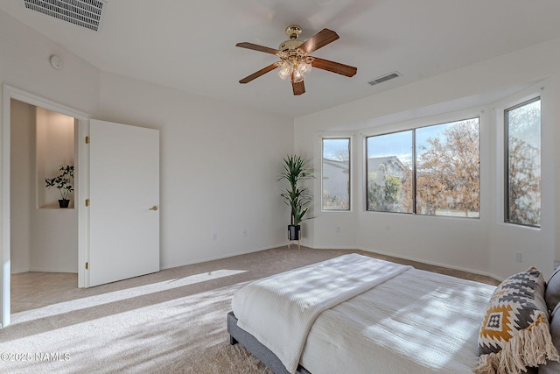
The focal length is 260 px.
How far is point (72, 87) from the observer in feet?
9.71

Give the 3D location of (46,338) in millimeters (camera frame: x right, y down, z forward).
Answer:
(-1877, 1218, 2070)

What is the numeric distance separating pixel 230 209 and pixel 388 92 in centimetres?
324

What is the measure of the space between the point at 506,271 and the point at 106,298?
15.9ft

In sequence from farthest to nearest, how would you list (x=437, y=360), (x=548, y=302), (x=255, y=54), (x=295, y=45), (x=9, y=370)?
(x=255, y=54), (x=295, y=45), (x=9, y=370), (x=548, y=302), (x=437, y=360)

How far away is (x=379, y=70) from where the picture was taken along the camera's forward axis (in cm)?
331

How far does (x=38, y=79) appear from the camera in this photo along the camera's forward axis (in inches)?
101

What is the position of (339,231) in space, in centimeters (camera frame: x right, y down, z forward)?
(119, 90, 517)

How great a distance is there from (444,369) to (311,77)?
3.37 meters

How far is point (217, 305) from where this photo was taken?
2.67 meters

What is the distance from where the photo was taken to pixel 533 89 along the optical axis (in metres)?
2.89

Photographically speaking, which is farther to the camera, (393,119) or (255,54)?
(393,119)

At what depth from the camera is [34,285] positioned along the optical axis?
10.4ft

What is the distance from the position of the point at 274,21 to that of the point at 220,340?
2.78m

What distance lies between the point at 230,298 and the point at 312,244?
2657 millimetres

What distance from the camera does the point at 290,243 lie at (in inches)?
206

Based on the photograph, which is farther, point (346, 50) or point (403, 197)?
point (403, 197)

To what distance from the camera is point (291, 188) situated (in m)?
5.49

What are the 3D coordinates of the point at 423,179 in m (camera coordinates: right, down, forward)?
(2.46, -0.12, 4.39)

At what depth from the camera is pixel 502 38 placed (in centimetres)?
259

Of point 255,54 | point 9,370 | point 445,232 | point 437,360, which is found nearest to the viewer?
point 437,360

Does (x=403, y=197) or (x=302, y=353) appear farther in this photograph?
(x=403, y=197)

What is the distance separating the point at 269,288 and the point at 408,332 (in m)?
0.88
